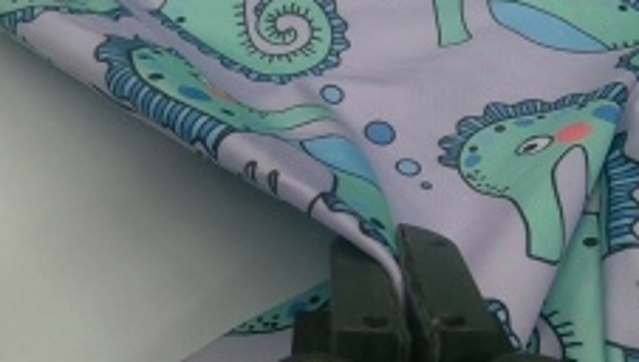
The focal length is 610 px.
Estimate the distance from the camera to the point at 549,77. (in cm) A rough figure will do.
17 centimetres
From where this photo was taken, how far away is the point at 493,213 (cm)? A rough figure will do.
13 centimetres
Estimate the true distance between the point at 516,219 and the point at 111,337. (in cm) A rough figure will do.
9 centimetres
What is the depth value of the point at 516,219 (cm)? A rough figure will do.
12 centimetres
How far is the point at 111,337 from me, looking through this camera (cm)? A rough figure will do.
13 centimetres
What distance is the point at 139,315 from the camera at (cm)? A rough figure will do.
13 centimetres
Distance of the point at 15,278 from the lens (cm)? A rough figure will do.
13 centimetres
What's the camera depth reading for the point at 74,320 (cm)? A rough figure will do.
13 centimetres
